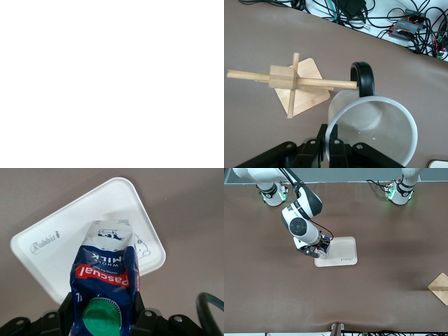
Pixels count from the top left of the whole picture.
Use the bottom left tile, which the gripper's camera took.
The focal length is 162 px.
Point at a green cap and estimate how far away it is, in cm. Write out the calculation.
Position in the image: (102, 318)
Endpoints: (82, 318), (121, 318)
Size in the image = 121 - 82 = 39 px
Physical size: about 3.2 cm
Distance = focal length * physical size / size in the image = 162 * 3.2 / 39 = 13.3 cm
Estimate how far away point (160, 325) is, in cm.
10.8
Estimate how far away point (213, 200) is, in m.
0.316
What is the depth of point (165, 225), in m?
0.341
